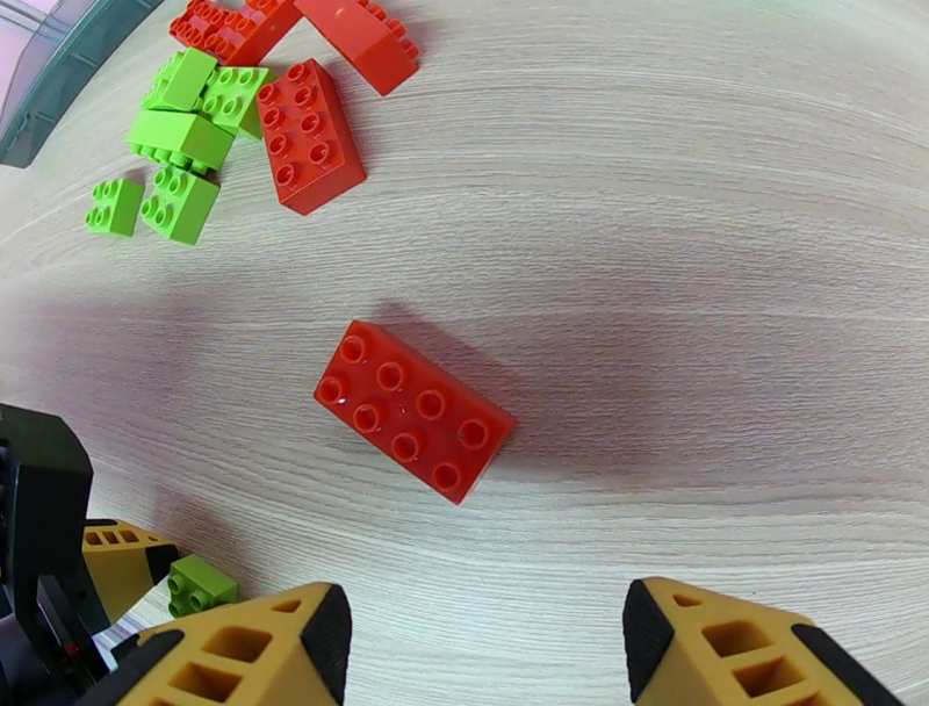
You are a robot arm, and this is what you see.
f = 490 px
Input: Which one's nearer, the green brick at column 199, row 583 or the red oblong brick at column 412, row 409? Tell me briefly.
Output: That would be the red oblong brick.
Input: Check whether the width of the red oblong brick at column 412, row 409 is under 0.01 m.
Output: No.
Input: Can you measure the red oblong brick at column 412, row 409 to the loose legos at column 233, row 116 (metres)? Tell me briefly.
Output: I get 0.156 m.
